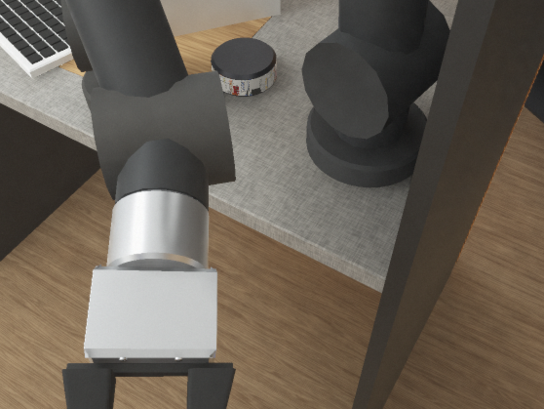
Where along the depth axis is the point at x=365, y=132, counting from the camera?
59.6 centimetres

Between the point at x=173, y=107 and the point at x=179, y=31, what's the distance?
44.5 centimetres

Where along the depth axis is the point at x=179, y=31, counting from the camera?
83.7 centimetres

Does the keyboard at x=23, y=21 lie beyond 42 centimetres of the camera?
Yes

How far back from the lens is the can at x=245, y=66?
74.0 centimetres

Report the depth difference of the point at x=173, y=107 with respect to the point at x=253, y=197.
-22.1 centimetres

